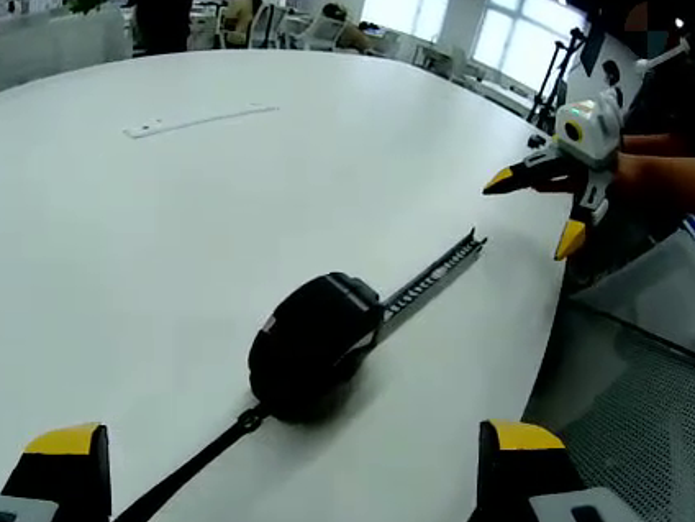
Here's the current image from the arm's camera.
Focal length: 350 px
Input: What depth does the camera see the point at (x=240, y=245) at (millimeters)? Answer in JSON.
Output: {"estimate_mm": 316}
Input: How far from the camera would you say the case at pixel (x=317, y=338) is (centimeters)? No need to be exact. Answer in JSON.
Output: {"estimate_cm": 17}
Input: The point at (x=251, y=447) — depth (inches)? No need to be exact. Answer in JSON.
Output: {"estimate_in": 7}
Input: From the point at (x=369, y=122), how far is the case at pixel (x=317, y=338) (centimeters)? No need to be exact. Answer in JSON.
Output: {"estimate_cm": 62}
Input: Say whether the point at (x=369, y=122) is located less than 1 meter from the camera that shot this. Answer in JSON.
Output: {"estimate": true}
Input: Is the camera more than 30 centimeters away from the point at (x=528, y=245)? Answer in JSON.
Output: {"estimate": true}
